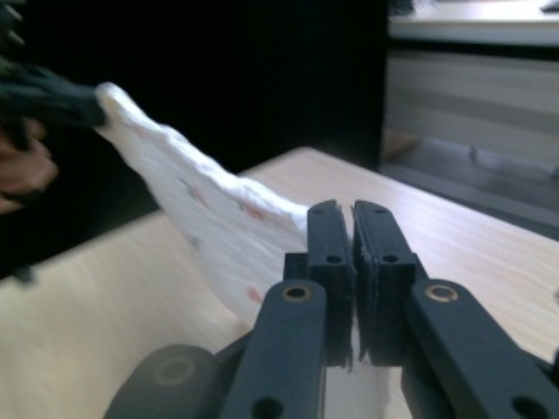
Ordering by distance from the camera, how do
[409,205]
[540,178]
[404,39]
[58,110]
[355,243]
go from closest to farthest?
[355,243] < [58,110] < [409,205] < [404,39] < [540,178]

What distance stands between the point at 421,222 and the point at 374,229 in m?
0.452

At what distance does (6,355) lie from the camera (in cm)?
44.0

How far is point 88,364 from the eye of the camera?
40.7 cm

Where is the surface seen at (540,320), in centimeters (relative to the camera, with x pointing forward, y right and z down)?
(34.7, 25.4, 10.8)

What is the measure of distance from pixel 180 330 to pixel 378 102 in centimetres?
116.8

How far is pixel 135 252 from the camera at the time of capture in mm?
568

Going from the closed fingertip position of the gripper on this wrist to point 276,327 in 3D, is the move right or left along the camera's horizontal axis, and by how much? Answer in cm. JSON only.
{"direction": "left", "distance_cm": 1.9}

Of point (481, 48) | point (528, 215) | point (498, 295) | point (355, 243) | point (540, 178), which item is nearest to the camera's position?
point (355, 243)

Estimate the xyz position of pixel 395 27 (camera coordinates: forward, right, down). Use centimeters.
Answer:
(129.4, 40.8, -64.0)

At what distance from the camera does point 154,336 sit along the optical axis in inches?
16.58

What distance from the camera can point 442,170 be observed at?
1816 mm

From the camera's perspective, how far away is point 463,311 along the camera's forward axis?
62 mm

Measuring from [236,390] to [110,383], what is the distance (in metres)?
0.393

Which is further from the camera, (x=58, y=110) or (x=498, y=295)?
(x=498, y=295)

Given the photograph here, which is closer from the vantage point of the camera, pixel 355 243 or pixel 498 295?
pixel 355 243

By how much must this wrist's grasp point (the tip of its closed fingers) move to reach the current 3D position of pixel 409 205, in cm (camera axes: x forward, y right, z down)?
(43.8, 17.5, -1.3)

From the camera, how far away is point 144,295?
482 mm

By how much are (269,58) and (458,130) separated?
0.916 meters

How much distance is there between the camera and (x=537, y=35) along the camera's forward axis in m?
0.968

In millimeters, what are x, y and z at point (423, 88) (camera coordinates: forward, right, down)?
(1558, 612, -515)

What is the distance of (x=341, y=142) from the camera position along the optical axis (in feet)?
4.426

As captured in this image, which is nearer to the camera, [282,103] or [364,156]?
[282,103]

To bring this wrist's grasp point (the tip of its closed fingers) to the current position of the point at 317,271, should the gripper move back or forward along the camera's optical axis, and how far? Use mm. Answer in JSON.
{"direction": "back", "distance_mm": 33}

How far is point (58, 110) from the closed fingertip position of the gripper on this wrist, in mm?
256

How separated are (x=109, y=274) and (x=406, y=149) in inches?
72.59

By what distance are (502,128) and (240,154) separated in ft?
3.369
